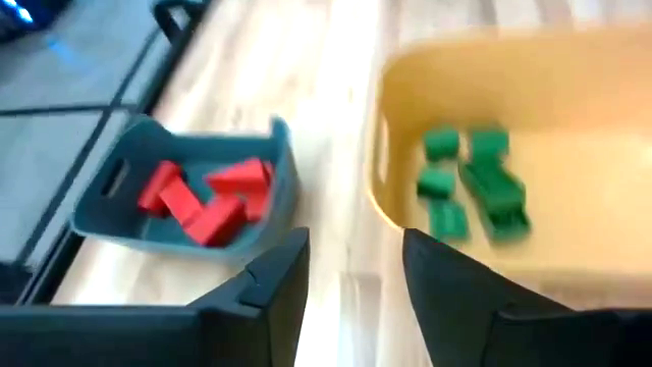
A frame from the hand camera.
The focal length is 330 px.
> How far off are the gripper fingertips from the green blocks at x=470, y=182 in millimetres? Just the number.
237
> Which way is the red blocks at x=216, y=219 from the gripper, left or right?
left
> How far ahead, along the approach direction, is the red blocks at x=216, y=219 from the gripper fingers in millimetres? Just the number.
205
